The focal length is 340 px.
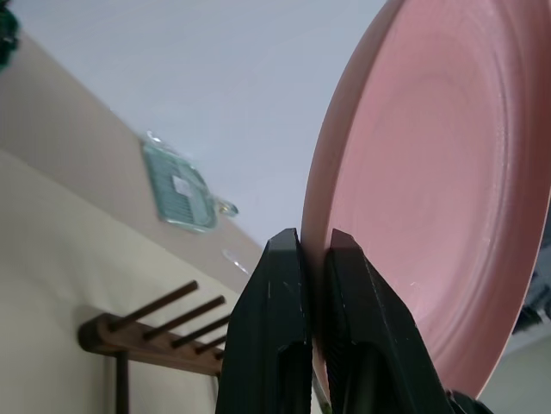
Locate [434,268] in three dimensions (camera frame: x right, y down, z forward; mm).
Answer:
(84, 30, 178)

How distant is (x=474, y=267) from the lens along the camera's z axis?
200mm

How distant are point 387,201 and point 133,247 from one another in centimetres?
31.2

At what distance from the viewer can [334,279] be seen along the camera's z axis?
0.237 ft

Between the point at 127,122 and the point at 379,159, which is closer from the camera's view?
the point at 379,159

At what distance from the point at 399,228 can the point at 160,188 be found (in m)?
0.411

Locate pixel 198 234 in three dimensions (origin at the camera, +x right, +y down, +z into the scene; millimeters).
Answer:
(-124, 36, 552)

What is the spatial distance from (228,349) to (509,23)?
0.581ft

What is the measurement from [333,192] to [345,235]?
0.58 inches

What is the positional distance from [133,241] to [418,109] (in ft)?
1.093

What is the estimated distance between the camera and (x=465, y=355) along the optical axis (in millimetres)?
183

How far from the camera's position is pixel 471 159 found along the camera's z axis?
17.6 centimetres

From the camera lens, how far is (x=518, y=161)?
195 mm

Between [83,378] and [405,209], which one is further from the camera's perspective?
[83,378]

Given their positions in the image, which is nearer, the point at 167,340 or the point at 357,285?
the point at 357,285

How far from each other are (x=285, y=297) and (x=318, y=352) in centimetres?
2.2

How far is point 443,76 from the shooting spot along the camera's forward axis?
0.136 metres

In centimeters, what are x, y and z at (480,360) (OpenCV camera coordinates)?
(11.2, 8.0, 18.3)

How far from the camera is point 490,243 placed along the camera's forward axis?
0.204m

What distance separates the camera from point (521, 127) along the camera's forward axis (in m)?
0.186

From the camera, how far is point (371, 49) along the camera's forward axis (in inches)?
3.00

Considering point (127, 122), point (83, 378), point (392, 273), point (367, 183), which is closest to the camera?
point (367, 183)

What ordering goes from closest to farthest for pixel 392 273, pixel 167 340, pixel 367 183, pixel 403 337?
pixel 403 337
pixel 367 183
pixel 392 273
pixel 167 340
